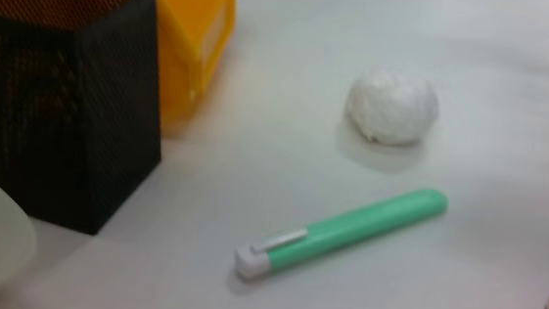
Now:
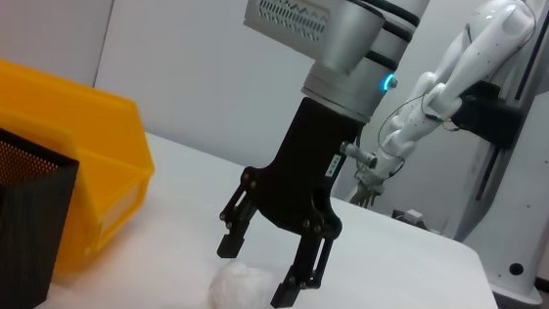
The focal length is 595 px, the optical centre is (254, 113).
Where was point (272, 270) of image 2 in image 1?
[406, 72]
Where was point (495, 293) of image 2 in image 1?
out of view
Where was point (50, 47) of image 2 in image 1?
out of view
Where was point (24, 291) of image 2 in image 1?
[134, 157]
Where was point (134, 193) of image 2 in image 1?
[223, 13]
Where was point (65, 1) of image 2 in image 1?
out of view
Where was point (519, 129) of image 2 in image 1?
out of view
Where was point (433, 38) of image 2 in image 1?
out of view
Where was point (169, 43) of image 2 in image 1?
out of view
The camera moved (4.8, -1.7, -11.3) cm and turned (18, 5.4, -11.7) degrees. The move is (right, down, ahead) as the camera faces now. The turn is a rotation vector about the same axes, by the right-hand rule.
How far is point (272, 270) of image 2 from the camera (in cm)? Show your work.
In image 1: (406, 72)
Lens distortion: small
With the camera's turn undone = (406, 72) rotated by (-18, -5.4, 11.7) degrees = (338, 287)
Shift in x = 338 - 272 = 66 px
Pixels from centre = 338 - 254 = 84 px
Depth = (focal length * move right - pixels from centre * move ahead) / shift = (595 * 4.8 - 84 * (-11.3)) / 66 = (2856 - (-949.2)) / 66 = 3805.2 / 66 = 57.7 cm
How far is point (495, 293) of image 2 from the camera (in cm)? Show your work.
In image 1: out of view, so can't triangulate
Depth ≈ 209.6 cm
